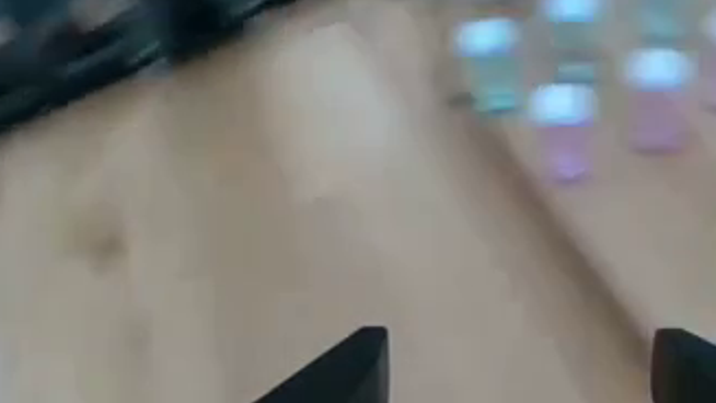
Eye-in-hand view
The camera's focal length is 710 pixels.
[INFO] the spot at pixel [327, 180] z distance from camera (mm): 546
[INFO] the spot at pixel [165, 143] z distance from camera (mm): 628
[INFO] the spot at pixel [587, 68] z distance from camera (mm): 470
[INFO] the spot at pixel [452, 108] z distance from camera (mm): 554
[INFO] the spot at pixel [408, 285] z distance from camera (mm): 466
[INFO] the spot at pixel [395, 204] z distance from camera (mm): 512
